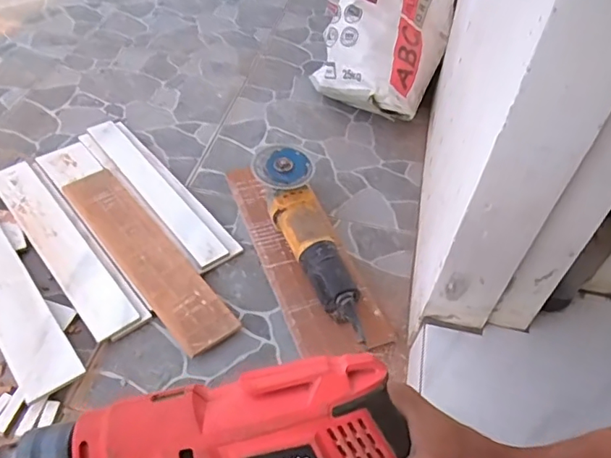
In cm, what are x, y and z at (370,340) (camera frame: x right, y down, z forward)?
(8.6, 14.9, 70.7)

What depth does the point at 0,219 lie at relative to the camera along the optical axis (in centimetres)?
81.1

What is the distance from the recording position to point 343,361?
285mm

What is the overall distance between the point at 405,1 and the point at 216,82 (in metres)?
0.416

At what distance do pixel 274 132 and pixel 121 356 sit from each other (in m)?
0.523

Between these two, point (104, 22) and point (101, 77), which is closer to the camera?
point (101, 77)

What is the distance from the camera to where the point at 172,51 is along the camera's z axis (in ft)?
3.962

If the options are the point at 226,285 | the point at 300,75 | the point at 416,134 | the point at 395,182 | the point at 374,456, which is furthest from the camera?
the point at 300,75

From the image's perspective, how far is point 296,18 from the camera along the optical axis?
1.355 meters

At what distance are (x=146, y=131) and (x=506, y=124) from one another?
73.0 cm

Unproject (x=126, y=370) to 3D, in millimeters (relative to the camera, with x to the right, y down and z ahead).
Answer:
(-226, 179, 672)

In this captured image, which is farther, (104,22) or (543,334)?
(104,22)

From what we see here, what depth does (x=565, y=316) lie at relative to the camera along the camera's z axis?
2.266 feet

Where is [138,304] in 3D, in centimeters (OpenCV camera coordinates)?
(-22.8, 10.2, 72.5)

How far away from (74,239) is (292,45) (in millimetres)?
715

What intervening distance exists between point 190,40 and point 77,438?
3.662 feet

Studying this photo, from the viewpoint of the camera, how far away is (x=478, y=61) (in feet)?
2.157

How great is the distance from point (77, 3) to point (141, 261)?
85.8 cm

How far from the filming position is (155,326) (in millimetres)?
714

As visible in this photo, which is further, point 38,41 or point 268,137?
point 38,41

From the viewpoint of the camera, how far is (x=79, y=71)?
110.9cm

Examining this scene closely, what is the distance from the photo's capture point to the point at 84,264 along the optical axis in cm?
75.9

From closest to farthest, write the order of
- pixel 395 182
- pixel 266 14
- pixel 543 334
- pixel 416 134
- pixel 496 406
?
pixel 496 406
pixel 543 334
pixel 395 182
pixel 416 134
pixel 266 14
